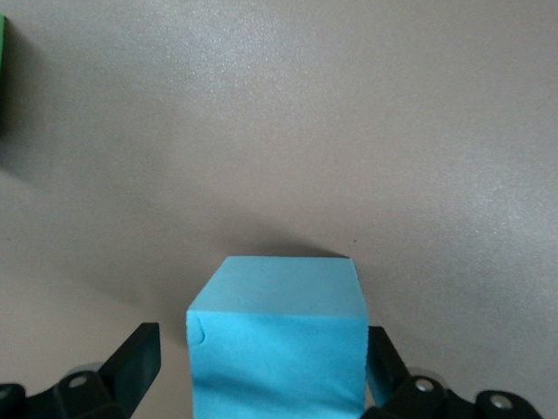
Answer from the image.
Measure the straight-line distance from the spot at pixel <259, 231> to the spot at pixel <361, 15>. (Unit: metres)
0.108 meters.
Measure the straight-line distance from the spot at pixel <139, 375> to the spot at pixel <409, 77>. (Unit: metres)
0.165 meters.
Measure the straight-line distance from the spot at pixel <311, 172> to the spot at pixel <368, 76>. (Unit: metres)
0.050 meters.
Camera distance of the spot at pixel <259, 231> in metres?
0.173 meters.
depth from camera for the spot at pixel <311, 172>
(Unit: metres)
0.165 meters.
What depth would a depth sensor at the camera report for the spot at pixel <459, 298> in metres?
0.168 meters.
camera to the spot at pixel <361, 15> distance pls
(Unit: metres)
0.151 meters.
